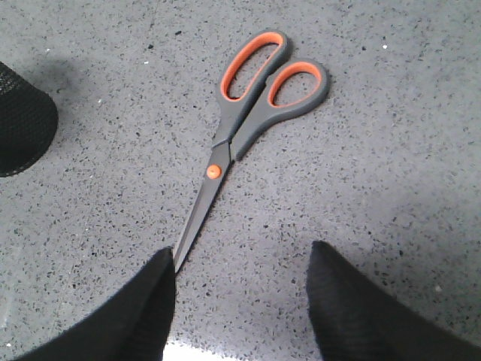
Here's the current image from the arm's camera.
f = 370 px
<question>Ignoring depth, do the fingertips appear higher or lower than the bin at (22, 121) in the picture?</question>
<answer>The fingertips are lower in the picture.</answer>
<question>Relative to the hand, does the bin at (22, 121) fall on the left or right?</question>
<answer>Left.</answer>
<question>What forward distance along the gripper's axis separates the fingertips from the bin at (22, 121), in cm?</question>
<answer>Estimated 19 cm.</answer>
